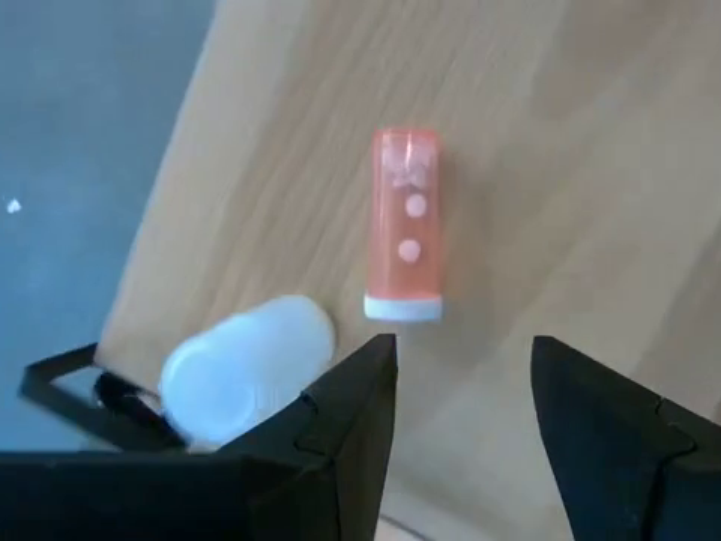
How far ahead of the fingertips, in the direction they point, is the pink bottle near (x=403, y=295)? 0.067 meters.
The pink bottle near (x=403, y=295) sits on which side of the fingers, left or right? Left.
